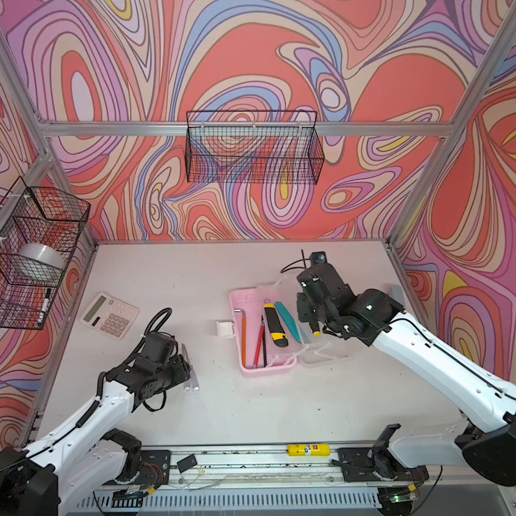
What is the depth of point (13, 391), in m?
0.823
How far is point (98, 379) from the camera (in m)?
0.569
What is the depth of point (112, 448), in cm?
62.4
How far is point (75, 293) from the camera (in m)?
1.138
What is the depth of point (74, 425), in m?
0.482
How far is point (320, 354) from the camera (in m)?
0.838
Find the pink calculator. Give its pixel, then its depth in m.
(107, 314), 0.999 m
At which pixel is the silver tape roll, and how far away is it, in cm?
(38, 255), 75.0 cm
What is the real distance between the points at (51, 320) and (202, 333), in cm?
48.3
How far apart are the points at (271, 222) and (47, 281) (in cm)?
79.3
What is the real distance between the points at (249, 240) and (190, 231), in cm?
24.0
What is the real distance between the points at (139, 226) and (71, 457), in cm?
89.7
